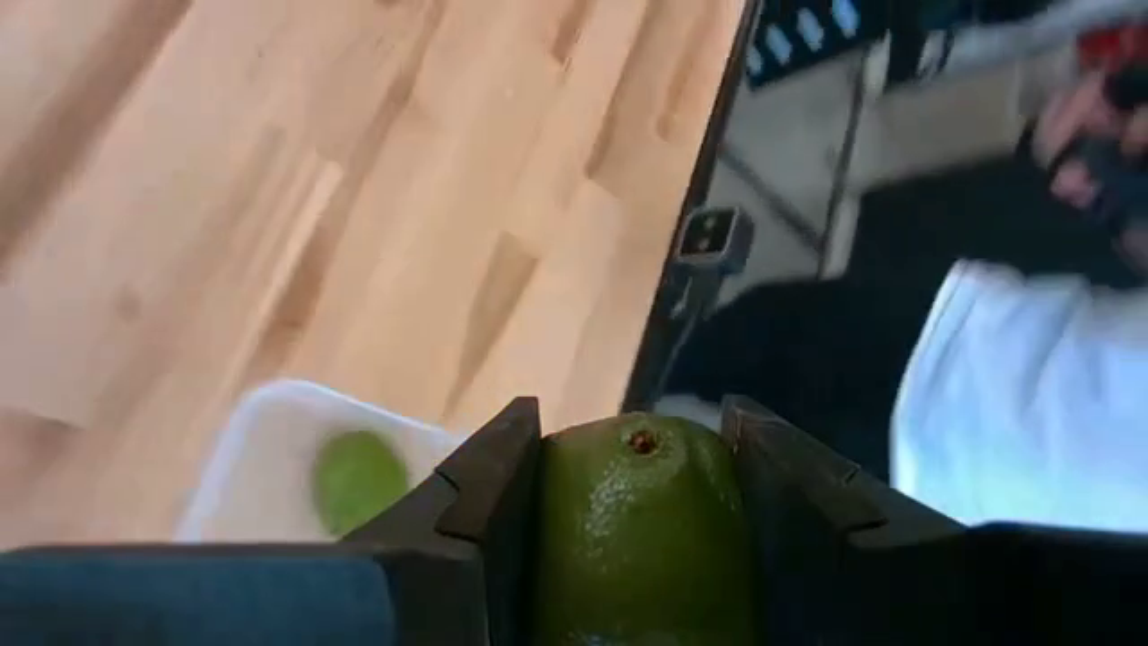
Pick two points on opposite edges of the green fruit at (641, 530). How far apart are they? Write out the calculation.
Real size ≈ 3.0 cm
Opposite edges: (539, 530), (747, 530)
Size in pixels = 747 - 539 = 208 px
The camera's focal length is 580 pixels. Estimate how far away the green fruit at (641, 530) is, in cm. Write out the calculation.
Distance from the camera = focal length · real size / size in pixels = 580 · 3.0 / 208 = 8.4 cm
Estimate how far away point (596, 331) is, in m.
0.399
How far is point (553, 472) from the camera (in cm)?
8.8
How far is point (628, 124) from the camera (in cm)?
42.5
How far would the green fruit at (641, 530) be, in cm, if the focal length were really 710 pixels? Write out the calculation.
Distance from the camera = focal length · real size / size in pixels = 710 · 3.0 / 208 = 10.2 cm
